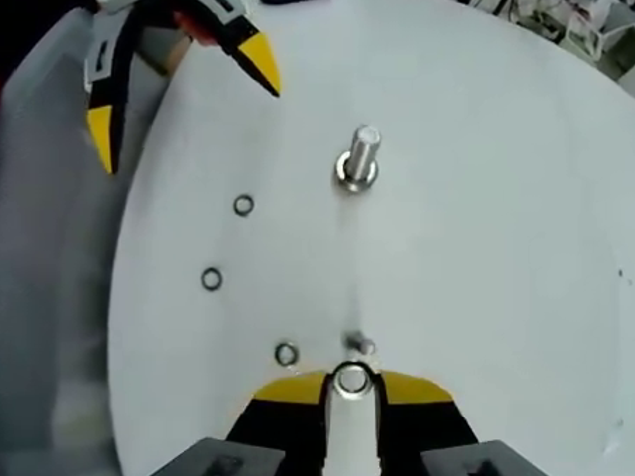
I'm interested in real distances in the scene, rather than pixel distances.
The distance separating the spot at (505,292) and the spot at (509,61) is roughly 35 cm.
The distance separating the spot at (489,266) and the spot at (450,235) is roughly 5 cm.
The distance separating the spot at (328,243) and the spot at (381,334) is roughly 8 cm.
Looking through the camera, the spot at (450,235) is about 24 cm away.
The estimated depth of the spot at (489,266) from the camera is 23 cm.
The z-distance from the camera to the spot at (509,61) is 32 cm.
